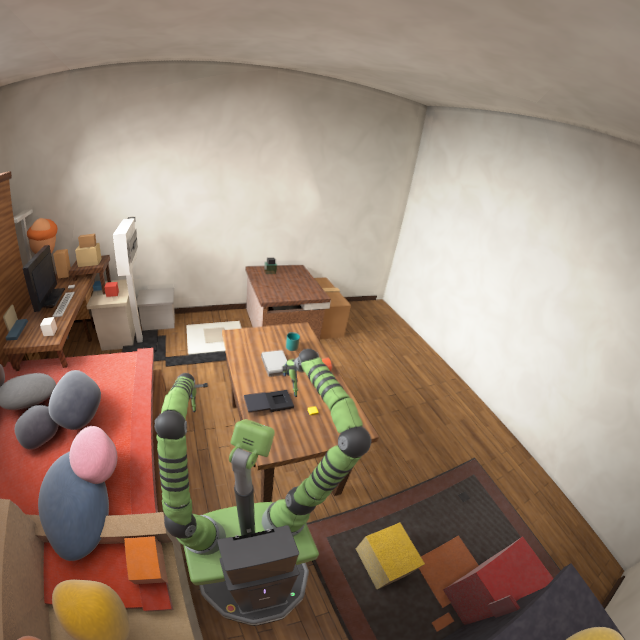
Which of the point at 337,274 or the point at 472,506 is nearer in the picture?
the point at 472,506

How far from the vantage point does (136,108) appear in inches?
93.43

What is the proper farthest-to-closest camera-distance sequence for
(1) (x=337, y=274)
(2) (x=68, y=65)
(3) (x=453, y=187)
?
(1) (x=337, y=274)
(3) (x=453, y=187)
(2) (x=68, y=65)

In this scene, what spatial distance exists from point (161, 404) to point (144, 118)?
2.768m

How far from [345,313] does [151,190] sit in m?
2.607

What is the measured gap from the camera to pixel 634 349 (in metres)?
1.635

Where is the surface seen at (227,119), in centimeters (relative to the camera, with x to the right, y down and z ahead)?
(-96.9, -210.0, 281.7)

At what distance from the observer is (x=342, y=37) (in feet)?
5.166

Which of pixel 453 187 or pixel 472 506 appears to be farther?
pixel 453 187

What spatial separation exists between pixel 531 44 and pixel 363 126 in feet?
8.888

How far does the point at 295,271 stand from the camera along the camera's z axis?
3921 mm

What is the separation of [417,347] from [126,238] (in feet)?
11.463

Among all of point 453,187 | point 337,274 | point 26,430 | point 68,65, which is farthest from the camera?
point 337,274

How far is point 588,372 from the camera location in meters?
2.044

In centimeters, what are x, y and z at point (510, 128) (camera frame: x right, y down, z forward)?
(192.2, -193.2, 243.9)

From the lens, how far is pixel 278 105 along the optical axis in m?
2.915

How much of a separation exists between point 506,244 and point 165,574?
3697 millimetres

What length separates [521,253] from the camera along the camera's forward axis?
264.1 centimetres

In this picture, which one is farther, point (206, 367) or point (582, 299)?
point (206, 367)

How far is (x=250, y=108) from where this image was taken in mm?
2833

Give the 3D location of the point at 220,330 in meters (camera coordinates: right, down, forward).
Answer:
(-1.153, 0.122, 3.601)

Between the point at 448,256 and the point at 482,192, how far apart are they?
0.899 metres

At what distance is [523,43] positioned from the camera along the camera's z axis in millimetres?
926
